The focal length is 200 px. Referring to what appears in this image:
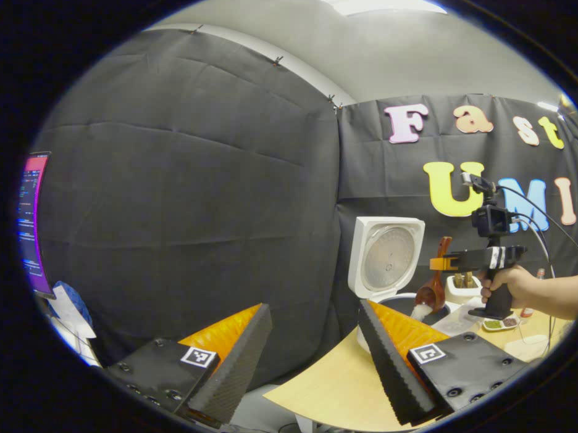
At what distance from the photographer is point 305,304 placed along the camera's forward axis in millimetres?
1009

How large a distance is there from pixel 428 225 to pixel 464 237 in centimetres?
21.6

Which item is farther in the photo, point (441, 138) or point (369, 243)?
point (441, 138)

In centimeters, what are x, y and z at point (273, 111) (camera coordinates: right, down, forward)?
(-9.5, -61.0, 87.6)

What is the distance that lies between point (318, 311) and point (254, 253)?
2.148ft

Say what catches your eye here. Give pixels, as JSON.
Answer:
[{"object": "monitor", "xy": [33, 222]}]

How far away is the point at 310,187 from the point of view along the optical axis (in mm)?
1078

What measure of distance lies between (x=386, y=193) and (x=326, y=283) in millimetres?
712

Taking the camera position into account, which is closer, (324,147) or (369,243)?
(369,243)

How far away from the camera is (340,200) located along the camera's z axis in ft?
3.939

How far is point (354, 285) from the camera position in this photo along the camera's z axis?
49.3 cm

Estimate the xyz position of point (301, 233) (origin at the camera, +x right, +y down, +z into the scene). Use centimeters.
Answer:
(6.1, 10.0, 101.1)

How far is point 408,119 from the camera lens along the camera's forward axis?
0.951 metres

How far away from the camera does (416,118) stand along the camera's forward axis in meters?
0.911

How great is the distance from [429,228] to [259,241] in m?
0.842

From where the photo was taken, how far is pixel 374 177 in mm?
1074

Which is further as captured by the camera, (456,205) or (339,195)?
(339,195)

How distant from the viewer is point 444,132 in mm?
783
